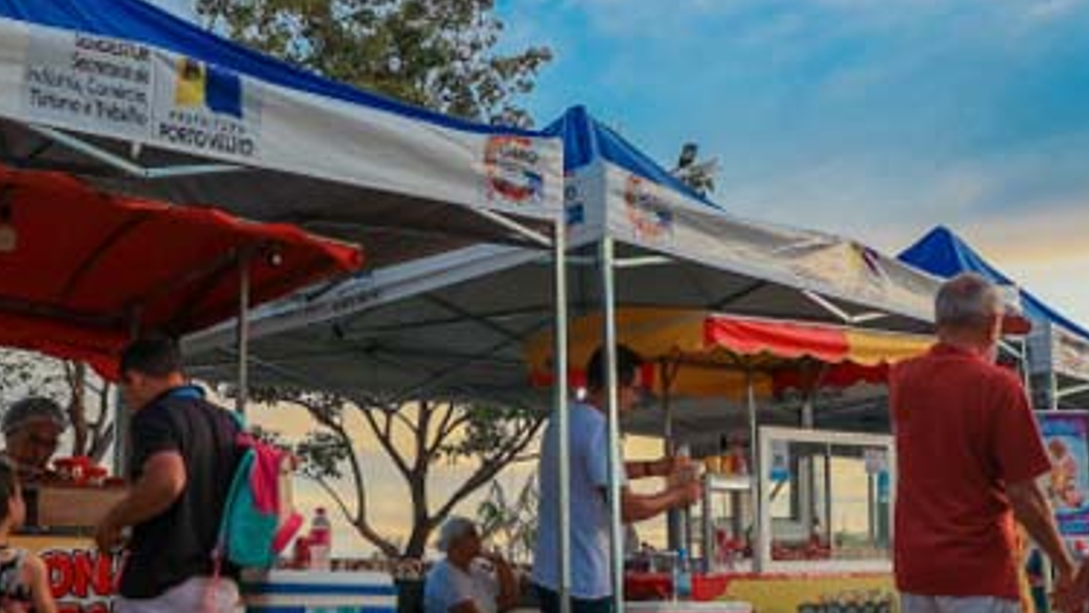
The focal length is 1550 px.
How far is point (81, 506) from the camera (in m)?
6.287
